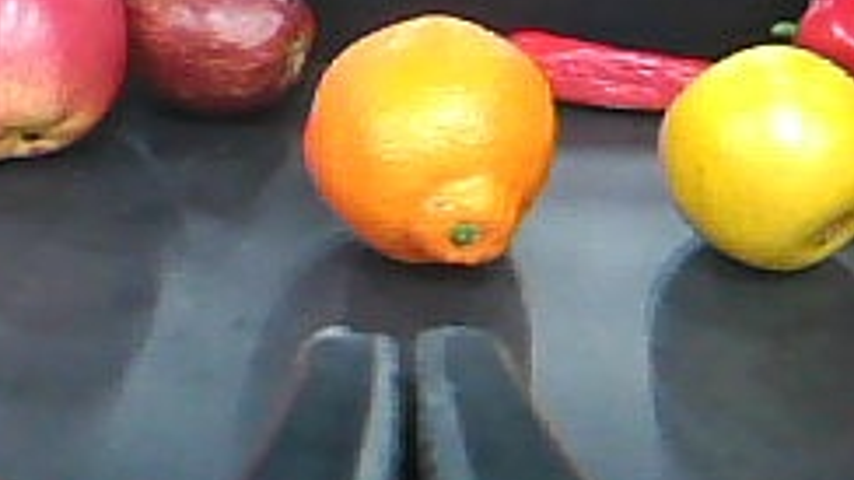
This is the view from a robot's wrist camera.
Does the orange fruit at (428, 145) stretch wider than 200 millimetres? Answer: no
